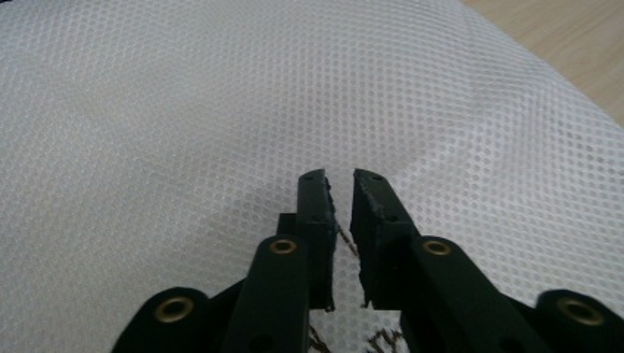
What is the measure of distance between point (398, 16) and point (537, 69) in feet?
0.268

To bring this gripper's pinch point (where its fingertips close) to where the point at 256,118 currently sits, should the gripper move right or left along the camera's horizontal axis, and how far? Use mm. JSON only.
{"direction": "left", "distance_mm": 36}

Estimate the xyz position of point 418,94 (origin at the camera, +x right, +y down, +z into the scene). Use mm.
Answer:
(54, -42, 163)

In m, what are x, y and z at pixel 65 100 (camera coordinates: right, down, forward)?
(-0.118, -0.037, 0.152)

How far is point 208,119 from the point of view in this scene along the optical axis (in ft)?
0.496

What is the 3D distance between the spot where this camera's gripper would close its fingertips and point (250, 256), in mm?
43

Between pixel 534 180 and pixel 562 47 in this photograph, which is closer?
pixel 534 180

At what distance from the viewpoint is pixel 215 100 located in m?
0.156

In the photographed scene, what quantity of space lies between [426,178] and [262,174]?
0.240 feet

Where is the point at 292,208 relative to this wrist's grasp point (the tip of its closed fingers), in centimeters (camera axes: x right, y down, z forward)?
(-1.8, 0.6, 2.2)

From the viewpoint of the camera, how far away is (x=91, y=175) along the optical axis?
0.449 ft

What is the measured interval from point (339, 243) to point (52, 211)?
0.118 metres

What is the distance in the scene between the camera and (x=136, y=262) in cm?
12.3

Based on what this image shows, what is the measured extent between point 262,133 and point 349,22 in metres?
0.089

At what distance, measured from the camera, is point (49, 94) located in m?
0.153

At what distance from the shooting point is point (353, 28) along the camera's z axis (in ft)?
0.596

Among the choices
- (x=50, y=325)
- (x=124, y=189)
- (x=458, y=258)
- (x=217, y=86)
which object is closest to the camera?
(x=458, y=258)

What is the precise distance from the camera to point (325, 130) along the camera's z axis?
0.152 metres

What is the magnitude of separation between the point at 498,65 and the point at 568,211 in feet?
0.270

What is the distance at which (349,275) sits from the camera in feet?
0.350

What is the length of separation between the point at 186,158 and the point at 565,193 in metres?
0.170

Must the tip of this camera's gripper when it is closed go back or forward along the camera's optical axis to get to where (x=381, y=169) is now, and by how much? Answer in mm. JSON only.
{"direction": "forward", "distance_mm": 31}

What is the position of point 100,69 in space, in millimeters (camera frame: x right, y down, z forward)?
(-107, -54, 161)

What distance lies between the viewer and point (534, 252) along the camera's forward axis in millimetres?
132

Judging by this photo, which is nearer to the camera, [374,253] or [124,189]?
[374,253]

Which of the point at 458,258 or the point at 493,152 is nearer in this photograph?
the point at 458,258

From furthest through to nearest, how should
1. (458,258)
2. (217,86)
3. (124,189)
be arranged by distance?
(217,86), (124,189), (458,258)
